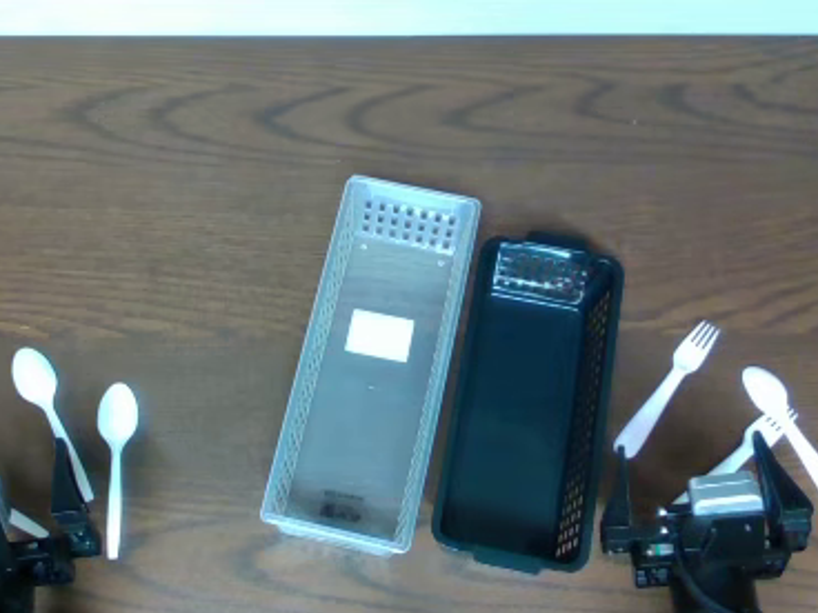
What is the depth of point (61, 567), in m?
0.707
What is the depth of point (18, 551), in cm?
68.8
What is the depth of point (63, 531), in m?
0.715
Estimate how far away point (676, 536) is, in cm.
69.9
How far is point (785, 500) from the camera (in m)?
0.691
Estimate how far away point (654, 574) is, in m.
0.720
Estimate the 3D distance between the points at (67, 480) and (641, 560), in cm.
40.5
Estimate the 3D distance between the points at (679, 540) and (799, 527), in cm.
8.4
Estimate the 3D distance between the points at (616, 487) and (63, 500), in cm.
39.6
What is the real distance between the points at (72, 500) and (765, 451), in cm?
49.2
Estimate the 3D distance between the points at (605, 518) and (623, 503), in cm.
1.9
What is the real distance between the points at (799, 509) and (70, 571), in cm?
50.7
